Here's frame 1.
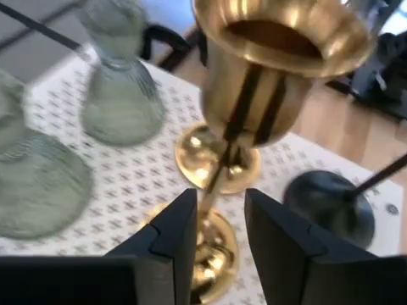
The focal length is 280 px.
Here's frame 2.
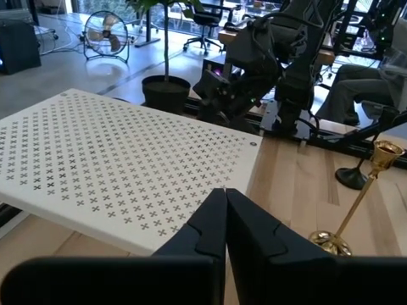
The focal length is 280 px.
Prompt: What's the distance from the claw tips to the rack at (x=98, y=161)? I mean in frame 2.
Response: 229 millimetres

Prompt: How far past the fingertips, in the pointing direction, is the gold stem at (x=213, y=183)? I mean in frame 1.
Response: 81 millimetres

